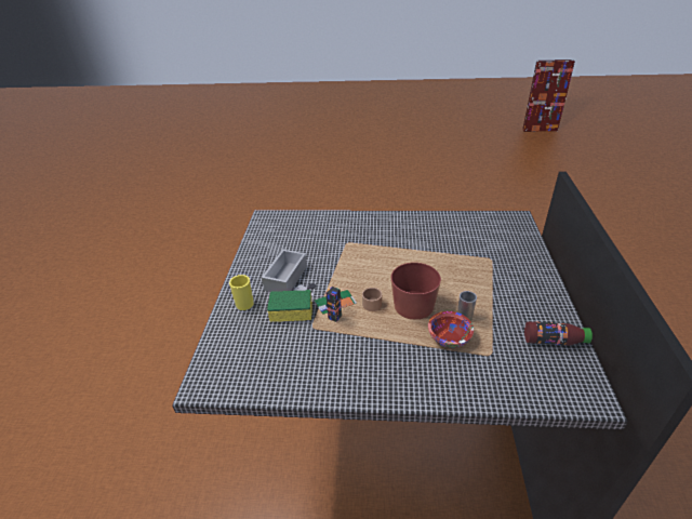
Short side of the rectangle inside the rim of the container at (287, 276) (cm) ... 5.4
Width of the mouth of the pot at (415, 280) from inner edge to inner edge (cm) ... 10.4
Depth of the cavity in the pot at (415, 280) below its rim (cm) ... 7.8
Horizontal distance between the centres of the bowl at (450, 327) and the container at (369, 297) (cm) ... 19.2
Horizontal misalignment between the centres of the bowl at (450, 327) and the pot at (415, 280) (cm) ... 12.0
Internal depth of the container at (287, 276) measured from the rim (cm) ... 3.7
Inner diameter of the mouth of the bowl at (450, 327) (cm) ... 8.2
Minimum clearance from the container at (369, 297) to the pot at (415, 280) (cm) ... 2.4
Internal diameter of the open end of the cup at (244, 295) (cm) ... 4.0
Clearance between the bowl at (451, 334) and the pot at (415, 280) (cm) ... 2.4
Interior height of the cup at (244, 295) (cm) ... 6.7
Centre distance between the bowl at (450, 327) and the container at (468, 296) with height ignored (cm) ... 7.4
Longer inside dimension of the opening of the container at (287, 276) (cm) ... 10.6
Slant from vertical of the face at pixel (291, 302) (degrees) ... 90
